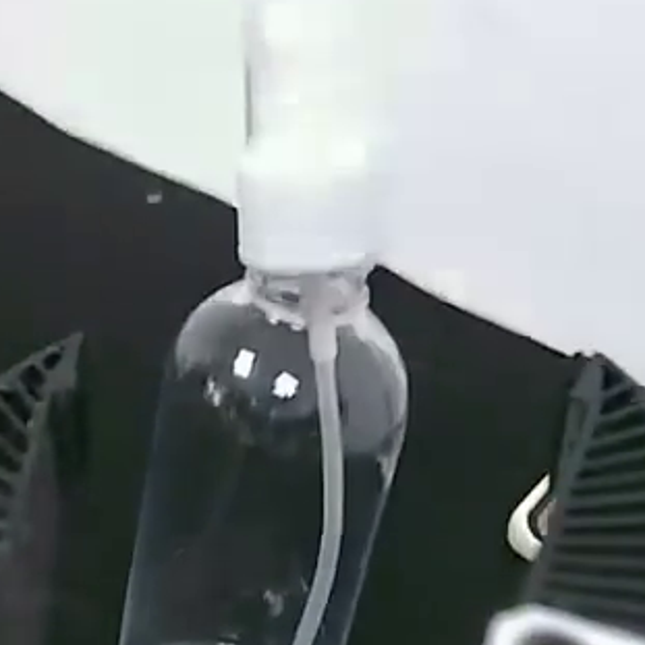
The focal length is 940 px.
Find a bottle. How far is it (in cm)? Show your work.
Pixel: (278, 426)
Endpoints: (183, 329), (402, 366)
Span in pixels = √((402 - 183)² + (366 - 329)²) = 222 px
True span ≈ 3.8 cm
Distance = focal length · true span / span in pixels = 940 · 3.8 / 222 = 16.1 cm
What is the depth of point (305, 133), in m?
0.146
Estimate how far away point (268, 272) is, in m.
0.149
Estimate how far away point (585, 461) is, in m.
0.099
